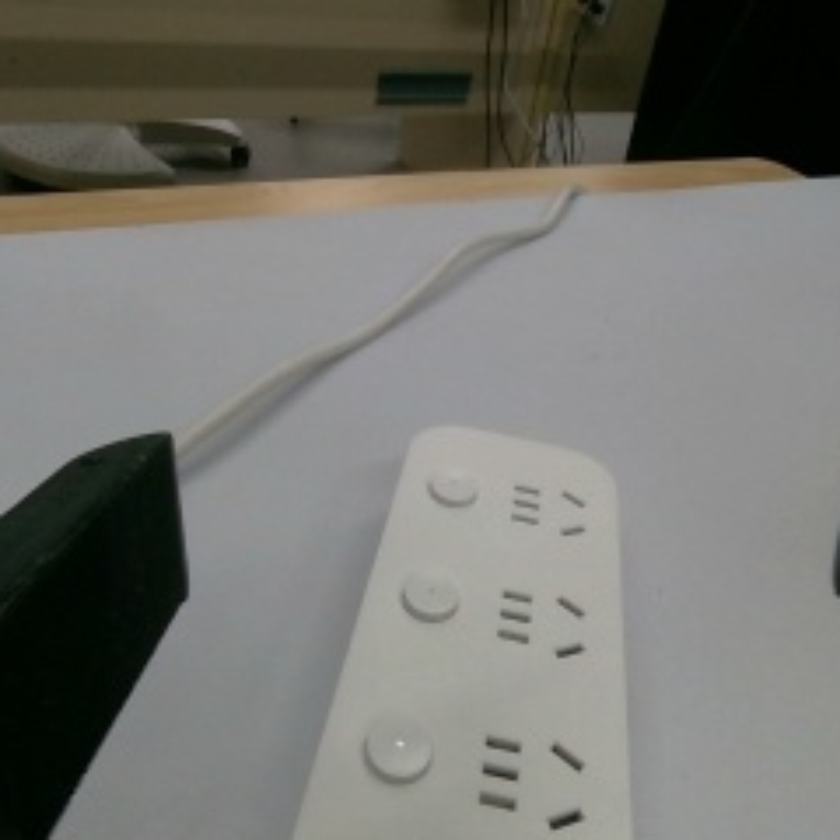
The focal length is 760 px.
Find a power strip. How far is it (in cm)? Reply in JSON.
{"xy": [474, 729], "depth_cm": 16.7}
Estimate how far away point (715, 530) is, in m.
0.27
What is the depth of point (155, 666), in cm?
20.1
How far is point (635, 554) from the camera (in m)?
0.26
